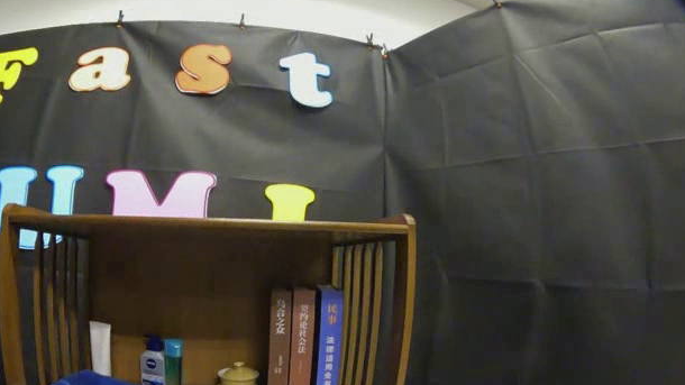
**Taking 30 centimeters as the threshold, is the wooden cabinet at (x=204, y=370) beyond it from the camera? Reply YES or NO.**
YES

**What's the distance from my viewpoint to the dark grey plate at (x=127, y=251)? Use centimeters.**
I can't see the dark grey plate here.

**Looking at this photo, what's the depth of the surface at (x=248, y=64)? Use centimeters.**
Estimated at 132.2 centimeters.

